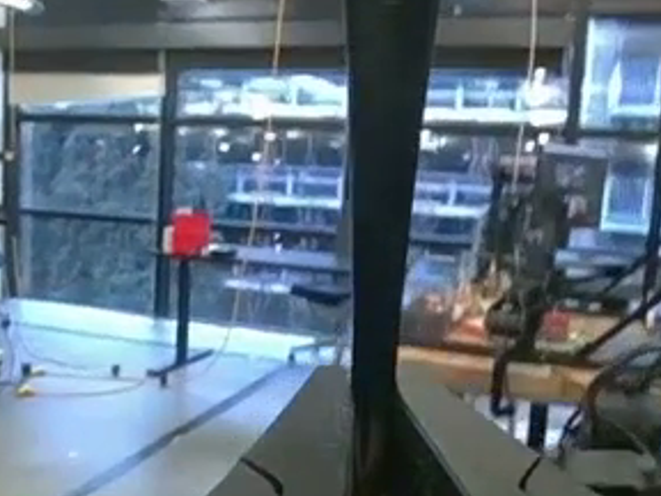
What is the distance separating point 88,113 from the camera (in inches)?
223.25

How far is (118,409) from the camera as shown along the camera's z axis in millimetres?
4317

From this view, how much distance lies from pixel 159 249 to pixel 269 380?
4.231ft

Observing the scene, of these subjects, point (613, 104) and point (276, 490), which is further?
point (613, 104)

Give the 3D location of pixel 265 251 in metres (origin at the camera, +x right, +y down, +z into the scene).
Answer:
(-0.471, 0.028, 5.286)

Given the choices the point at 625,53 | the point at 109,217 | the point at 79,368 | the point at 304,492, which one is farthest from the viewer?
the point at 109,217

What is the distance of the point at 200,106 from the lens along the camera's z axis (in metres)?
5.443

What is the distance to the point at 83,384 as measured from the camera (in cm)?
473.1

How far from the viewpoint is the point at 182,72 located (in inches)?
215.25

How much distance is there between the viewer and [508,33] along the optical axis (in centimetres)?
450.5

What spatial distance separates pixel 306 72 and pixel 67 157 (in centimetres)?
201.2

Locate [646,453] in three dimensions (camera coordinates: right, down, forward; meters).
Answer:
(0.210, 0.137, 0.497)

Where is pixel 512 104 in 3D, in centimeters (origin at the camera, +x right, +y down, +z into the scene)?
(108.1, -85.1, 449.5)

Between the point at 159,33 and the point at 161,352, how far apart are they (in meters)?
2.352

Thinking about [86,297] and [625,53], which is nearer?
[625,53]

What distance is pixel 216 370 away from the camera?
5.100 metres

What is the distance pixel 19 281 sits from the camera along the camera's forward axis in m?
5.832

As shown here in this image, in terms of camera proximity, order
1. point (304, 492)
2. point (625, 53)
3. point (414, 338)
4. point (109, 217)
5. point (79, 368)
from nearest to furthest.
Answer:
point (304, 492) < point (414, 338) < point (625, 53) < point (79, 368) < point (109, 217)

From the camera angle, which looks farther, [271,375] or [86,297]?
[86,297]

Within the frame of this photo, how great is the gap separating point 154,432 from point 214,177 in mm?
2106

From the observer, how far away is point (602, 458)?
1.578 feet

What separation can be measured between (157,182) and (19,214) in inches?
47.35

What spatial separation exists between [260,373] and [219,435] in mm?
1121
